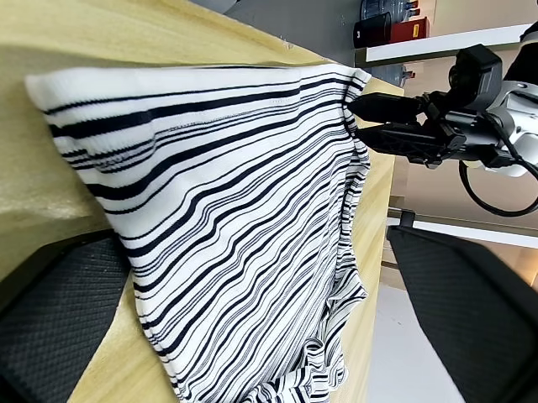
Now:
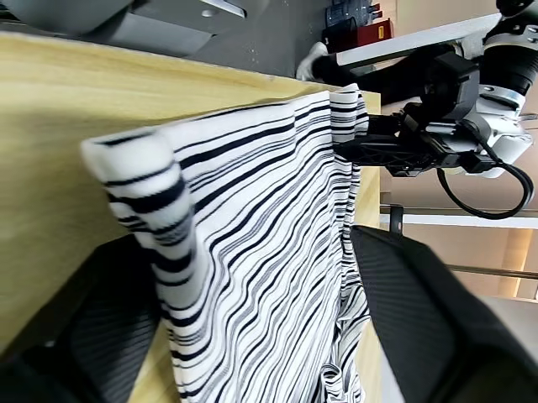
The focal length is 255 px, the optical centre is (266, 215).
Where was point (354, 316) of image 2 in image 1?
[344, 297]
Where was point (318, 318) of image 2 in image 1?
[306, 292]
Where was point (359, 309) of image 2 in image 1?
[350, 291]
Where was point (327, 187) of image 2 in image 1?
[331, 166]
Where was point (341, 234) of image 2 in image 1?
[341, 214]
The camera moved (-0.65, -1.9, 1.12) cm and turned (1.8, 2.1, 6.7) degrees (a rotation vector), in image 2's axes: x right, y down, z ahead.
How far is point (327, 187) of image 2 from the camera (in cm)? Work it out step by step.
Match in image 1: (331, 166)
Lens distortion: small
Without the rotation = (331, 166) rotated by (-1.8, -2.1, -6.7) degrees = (315, 168)
Shift in y = 168 - 187 = -19 px
Pixels from centre = 168 - 215 = -47 px
Depth = (focal length × move down - pixels from centre × move ahead) / shift = (255 × (-1.9) - (-47) × 1.12) / (-19) = (-484.5 - (-52.64)) / (-19) = -431.86 / (-19) = 22.7 cm
